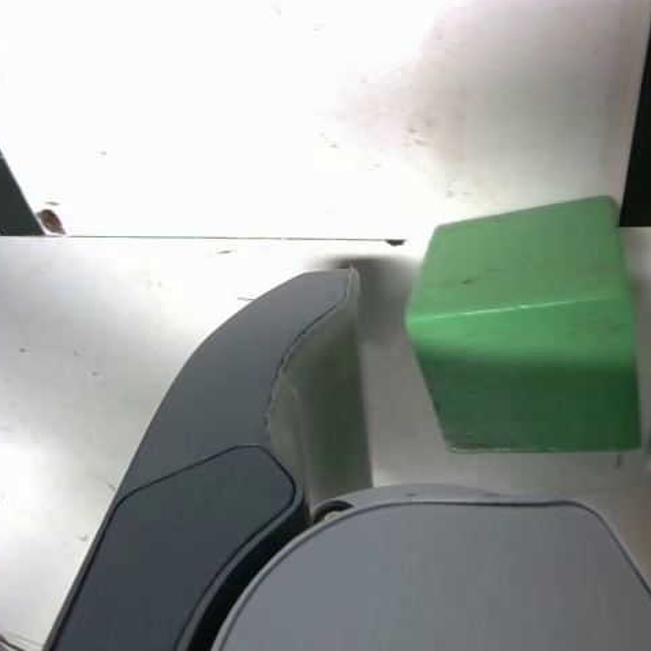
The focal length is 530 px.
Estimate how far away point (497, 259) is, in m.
0.108
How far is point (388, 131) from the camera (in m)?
0.122
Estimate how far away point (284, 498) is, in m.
0.067
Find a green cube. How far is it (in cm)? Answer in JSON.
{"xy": [519, 315], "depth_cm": 9.3}
